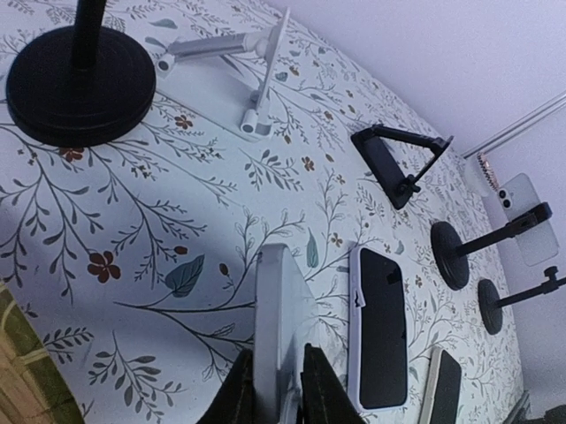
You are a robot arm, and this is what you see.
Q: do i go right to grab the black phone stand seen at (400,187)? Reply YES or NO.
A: YES.
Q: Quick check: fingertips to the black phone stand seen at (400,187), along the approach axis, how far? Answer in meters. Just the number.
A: 0.285
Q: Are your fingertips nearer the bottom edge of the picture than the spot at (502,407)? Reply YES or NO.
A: NO.
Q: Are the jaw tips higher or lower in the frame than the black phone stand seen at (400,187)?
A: Lower.
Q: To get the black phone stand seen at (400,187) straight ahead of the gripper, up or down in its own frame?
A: down
